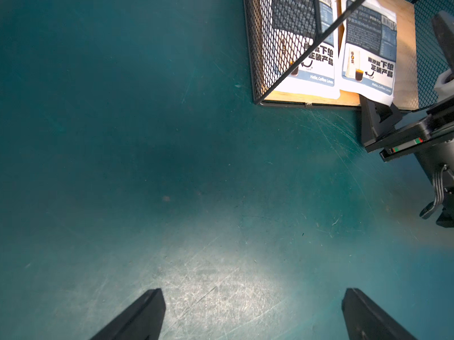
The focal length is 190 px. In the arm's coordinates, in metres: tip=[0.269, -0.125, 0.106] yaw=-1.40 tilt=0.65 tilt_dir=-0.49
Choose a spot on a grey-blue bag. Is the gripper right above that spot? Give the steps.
Grey-blue bag: at (367, 56)
Going straight down, the gripper lands at: (213, 237)
Offset right in the picture ≈ 0.185 m
Offset up in the picture ≈ 0.194 m
Picture right, in the arm's axes = (cos(yaw), sin(yaw)) = (cos(-1.40), sin(-1.40)) = (0.170, -0.985)
Picture up, in the arm's axes = (-sin(yaw), cos(yaw)) = (0.985, 0.170)
Move = offset right × picture right + offset up × picture up = 0.185 × (0.170, -0.985) + 0.194 × (0.985, 0.170) = (0.223, -0.149) m
New position = tip + move = (0.269, -0.125) + (0.223, -0.149) = (0.492, -0.274) m
Length of the move = √(0.223² + (-0.149)²) = 0.268 m
Lined up (within 0.02 m)? 0.268 ≥ 0.02, so no
